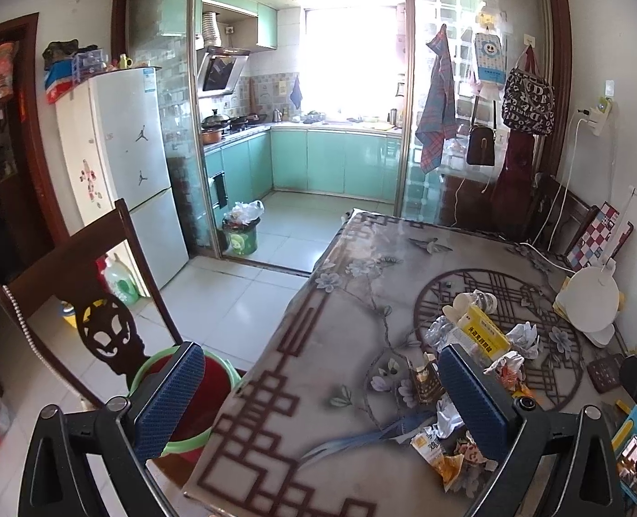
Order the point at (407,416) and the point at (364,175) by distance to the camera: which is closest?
The point at (407,416)
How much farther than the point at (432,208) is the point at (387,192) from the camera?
4.7ft
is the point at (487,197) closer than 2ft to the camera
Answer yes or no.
No
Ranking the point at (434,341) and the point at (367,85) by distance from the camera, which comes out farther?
The point at (367,85)
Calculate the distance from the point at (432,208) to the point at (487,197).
1.0ft
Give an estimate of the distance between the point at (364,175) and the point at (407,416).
8.7ft
